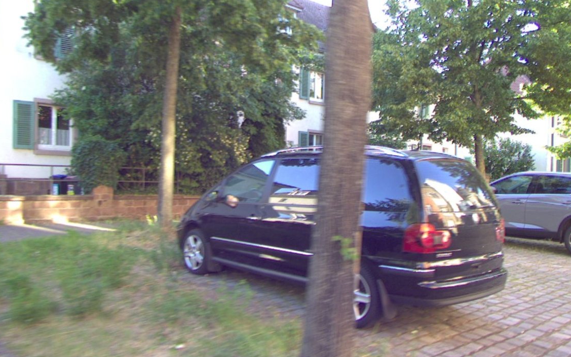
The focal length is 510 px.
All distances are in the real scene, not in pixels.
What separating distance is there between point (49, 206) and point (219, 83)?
185 inches

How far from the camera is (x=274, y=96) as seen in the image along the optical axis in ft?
46.0

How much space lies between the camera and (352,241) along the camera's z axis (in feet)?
16.4

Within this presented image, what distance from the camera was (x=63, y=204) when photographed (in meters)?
11.2

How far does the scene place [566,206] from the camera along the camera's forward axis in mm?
10473

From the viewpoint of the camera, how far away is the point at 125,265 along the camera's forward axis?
6654 mm

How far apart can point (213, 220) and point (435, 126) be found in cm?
1051

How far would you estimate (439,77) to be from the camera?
17.3 m

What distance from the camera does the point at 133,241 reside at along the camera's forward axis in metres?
8.42

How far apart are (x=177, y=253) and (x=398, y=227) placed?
13.2 feet

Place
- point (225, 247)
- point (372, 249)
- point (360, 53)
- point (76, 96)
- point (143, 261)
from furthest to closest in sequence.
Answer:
point (76, 96) → point (143, 261) → point (225, 247) → point (372, 249) → point (360, 53)

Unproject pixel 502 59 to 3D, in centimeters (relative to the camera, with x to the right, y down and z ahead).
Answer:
(608, -320, 1488)

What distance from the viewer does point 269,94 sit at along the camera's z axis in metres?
14.0

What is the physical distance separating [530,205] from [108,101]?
11.7 meters

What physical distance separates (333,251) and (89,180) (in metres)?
8.23

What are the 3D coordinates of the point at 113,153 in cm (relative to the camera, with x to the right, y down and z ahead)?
(-406, -56, 1177)

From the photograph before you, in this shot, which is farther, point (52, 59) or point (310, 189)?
point (52, 59)

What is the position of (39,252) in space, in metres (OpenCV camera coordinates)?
(-3.44, 1.00, 6.90)

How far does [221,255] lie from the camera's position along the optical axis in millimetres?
6919

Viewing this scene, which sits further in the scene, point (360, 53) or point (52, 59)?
point (52, 59)

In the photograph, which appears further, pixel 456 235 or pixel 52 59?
pixel 52 59

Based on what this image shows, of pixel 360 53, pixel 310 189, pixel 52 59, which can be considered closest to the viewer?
pixel 360 53

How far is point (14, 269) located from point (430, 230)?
4.71m
